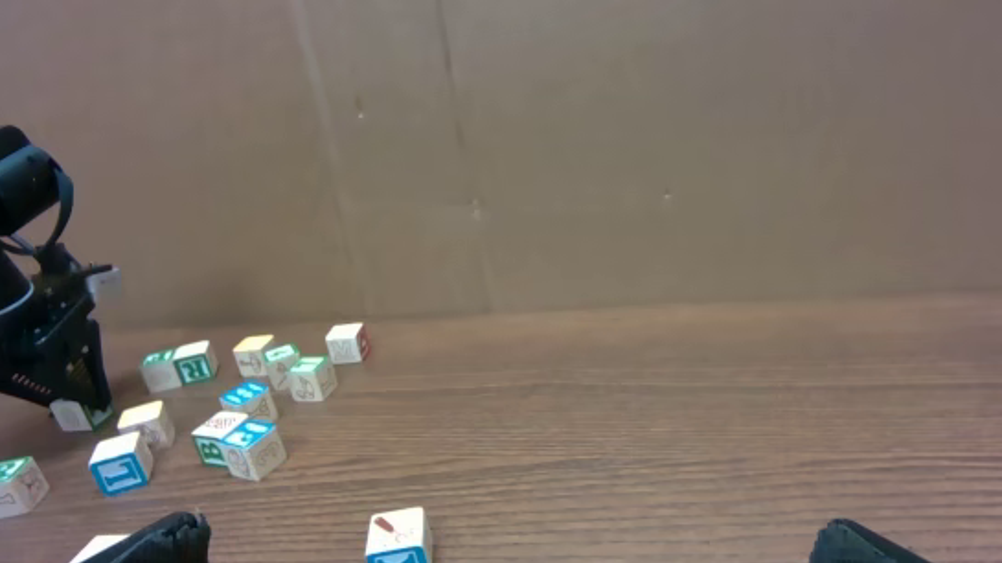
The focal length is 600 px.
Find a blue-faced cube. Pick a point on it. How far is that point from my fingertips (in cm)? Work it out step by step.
Where the fingertips would meet: at (526, 548), depth ≈ 9.5 cm
Blue-faced cube: at (122, 457), depth ≈ 43.1 cm
Ahead = object depth - fingertip depth = 43.1 - 9.5 = 33.6 cm
Right of the fingertips ≈ -29.5 cm
Down from the fingertips ≈ 5.9 cm
Distance = √(ahead² + right² + down²) = √(33.6² + (-29.5)² + 5.9²) = 45.1 cm
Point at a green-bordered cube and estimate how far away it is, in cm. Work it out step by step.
Location: (315, 378)
Edges: (310, 357), (314, 401)
Apparent size = √((314 - 310)² + (401 - 357)²) = 44 px
Actual size ≈ 3.9 cm
Distance from the camera = focal length × actual size / apparent size = 600 × 3.9 / 44 = 53.2 cm
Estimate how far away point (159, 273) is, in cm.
72.6
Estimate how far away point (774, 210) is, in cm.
56.4
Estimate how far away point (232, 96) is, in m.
0.604
